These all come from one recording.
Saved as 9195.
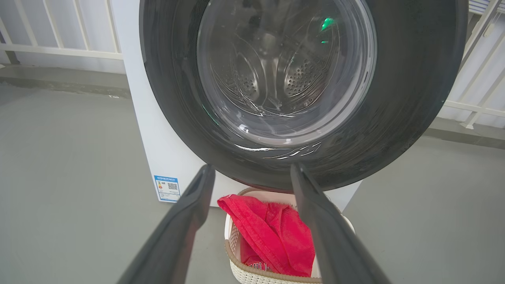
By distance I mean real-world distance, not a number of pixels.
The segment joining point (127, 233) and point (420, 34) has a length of 72.4 centimetres.
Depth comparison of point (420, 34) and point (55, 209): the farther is point (55, 209).
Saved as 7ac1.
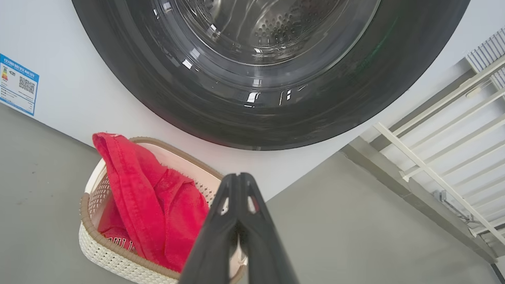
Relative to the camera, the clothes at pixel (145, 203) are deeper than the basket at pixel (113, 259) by 5.5 centimetres.
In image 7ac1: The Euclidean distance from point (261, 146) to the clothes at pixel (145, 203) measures 22.4 centimetres.
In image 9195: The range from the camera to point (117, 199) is 53.5 centimetres.
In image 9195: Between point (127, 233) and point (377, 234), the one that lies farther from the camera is point (377, 234).
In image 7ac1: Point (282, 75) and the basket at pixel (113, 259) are 39.1 centimetres apart.
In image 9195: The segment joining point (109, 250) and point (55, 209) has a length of 19.4 centimetres.
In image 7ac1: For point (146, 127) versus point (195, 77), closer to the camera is point (195, 77).
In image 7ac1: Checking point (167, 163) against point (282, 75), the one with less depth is point (282, 75).
